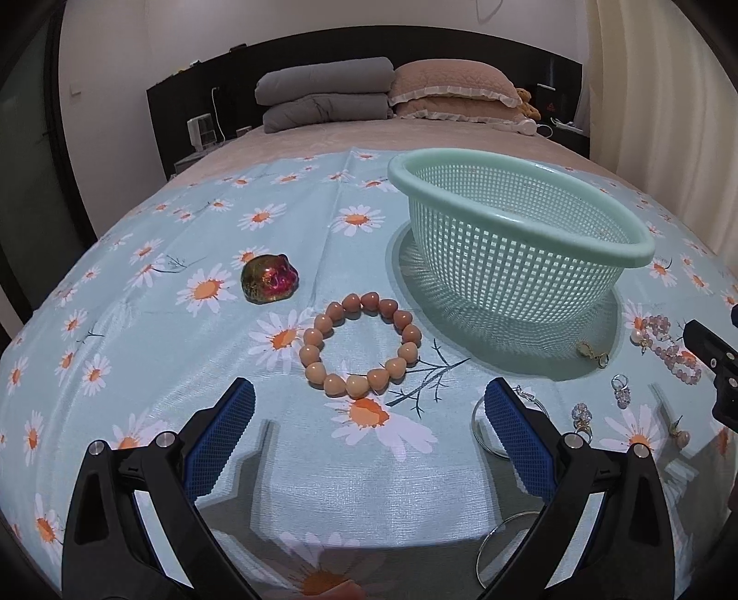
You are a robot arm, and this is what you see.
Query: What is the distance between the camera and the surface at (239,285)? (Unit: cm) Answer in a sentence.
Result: In this image, the depth of the surface at (239,285) is roughly 22.0 centimetres.
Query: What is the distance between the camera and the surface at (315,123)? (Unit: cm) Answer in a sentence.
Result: In this image, the depth of the surface at (315,123) is roughly 111.2 centimetres.
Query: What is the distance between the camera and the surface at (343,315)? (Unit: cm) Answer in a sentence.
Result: In this image, the depth of the surface at (343,315) is roughly 18.5 centimetres.
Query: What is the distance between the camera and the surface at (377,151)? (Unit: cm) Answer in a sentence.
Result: In this image, the depth of the surface at (377,151) is roughly 51.6 centimetres.
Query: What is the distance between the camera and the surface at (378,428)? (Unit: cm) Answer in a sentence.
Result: In this image, the depth of the surface at (378,428) is roughly 13.0 centimetres.
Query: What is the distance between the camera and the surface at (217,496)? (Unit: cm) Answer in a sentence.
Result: In this image, the depth of the surface at (217,496) is roughly 9.6 centimetres.
